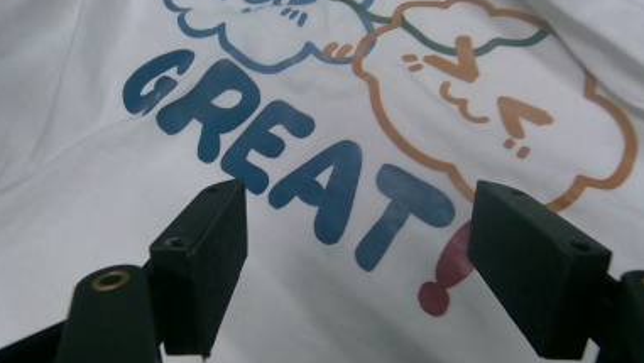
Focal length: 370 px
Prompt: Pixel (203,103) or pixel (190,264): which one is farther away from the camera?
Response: pixel (203,103)

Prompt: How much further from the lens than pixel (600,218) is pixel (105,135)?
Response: 1.5 in

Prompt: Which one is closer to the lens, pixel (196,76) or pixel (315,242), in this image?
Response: pixel (315,242)

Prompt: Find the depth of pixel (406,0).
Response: 6.3 in

